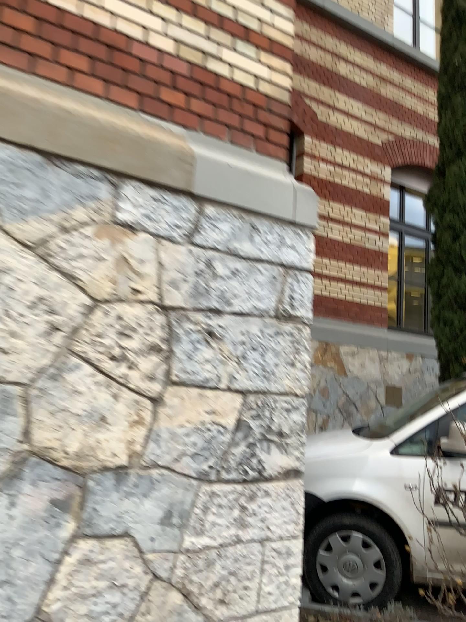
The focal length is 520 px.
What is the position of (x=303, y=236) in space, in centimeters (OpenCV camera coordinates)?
(30, -29, 216)

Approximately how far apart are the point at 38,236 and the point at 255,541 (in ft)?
4.30

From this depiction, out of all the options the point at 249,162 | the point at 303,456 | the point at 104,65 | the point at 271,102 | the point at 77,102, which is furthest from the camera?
the point at 303,456

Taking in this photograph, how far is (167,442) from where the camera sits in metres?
1.76

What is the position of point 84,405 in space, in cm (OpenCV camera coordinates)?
(-46, 32, 163)

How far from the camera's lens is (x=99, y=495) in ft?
5.32

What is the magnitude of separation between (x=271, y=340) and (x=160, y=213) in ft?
2.12

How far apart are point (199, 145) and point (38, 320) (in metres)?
0.90

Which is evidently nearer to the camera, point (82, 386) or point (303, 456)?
point (82, 386)

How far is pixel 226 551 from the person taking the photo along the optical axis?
182 centimetres

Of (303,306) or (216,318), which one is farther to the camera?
(303,306)

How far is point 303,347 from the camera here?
208 cm

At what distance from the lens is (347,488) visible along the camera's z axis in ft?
11.1

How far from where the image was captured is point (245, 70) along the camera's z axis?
225cm

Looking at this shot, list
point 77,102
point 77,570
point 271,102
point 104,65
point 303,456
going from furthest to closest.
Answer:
point 303,456, point 271,102, point 104,65, point 77,102, point 77,570

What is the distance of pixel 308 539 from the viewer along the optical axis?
3473mm

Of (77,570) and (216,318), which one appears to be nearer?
(77,570)

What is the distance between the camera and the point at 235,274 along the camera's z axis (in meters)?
1.98

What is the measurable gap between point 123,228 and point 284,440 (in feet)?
3.33

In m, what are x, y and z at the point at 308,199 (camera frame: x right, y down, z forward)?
(0.32, -0.44, 2.19)

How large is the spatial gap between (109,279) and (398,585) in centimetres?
278

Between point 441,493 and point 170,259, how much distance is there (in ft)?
5.59

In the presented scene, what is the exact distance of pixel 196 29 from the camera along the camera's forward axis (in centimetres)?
213
